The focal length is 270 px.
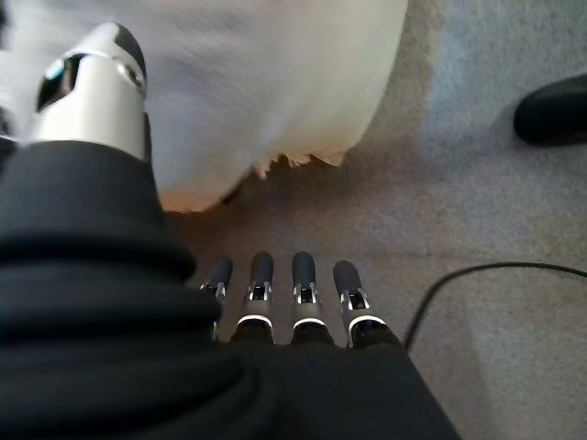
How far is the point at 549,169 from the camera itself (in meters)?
0.263

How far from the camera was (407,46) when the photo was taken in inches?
11.07

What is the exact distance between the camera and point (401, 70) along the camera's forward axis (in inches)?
11.49

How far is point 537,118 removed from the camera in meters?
0.249

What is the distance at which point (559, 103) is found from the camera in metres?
0.235

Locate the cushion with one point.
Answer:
(275, 82)

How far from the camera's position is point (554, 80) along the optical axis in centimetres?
23.8

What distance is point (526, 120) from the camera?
0.840 feet

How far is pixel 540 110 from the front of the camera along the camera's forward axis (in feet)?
0.806
